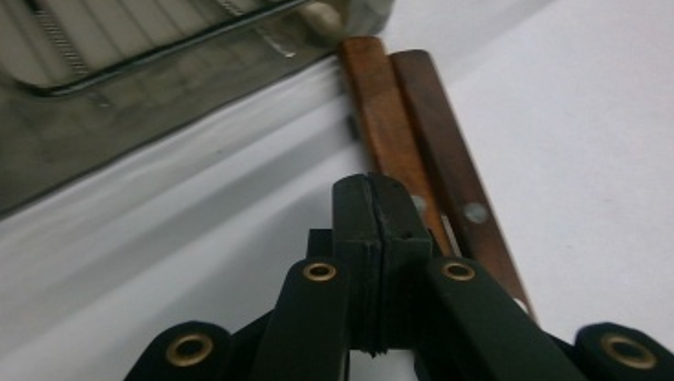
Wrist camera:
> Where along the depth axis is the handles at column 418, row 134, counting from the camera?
I'd say 4.8 in.
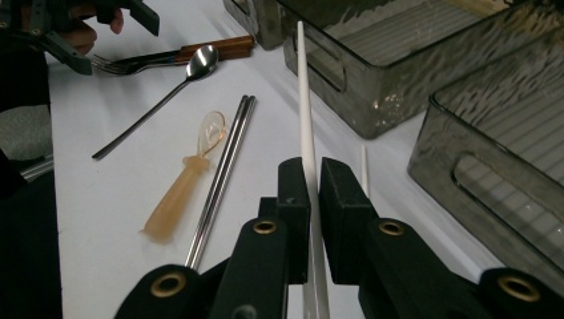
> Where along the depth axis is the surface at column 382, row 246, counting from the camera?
I'd say 2.5 in.
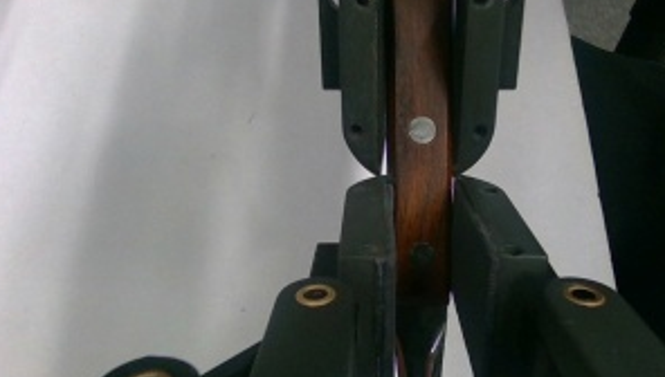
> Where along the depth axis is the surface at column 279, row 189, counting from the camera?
I'd say 7.1 in.
